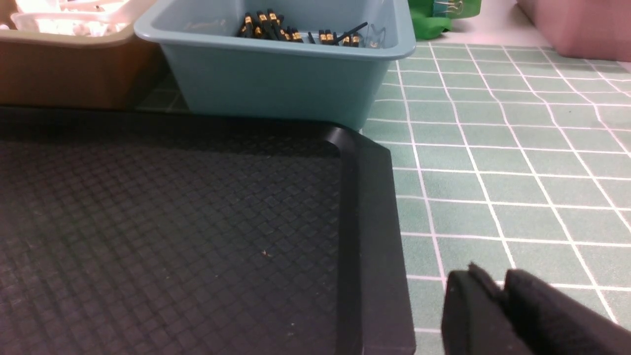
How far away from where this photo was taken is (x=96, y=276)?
277 mm

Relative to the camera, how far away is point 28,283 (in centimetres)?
27.1

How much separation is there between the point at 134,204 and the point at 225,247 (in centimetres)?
8.4

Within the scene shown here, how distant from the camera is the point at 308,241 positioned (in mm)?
304

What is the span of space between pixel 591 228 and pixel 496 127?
0.143 meters

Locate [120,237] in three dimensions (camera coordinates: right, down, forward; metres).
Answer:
(-0.138, 0.035, 0.303)

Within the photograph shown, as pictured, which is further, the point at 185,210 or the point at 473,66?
the point at 473,66

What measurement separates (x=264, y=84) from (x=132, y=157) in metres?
0.126

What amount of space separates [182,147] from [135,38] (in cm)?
9.5

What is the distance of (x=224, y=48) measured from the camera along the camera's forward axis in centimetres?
34.6

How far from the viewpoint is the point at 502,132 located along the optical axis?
1.420ft

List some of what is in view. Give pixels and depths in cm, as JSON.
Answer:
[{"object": "black tray", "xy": [374, 246], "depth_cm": 26.1}]

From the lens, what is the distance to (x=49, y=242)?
0.977ft

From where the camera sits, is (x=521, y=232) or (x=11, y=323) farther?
(x=521, y=232)

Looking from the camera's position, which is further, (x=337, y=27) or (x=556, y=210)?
(x=337, y=27)

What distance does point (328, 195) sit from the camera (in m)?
0.343

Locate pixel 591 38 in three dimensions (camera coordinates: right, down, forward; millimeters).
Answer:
(334, -184, 561)

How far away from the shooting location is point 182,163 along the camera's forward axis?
0.370 m
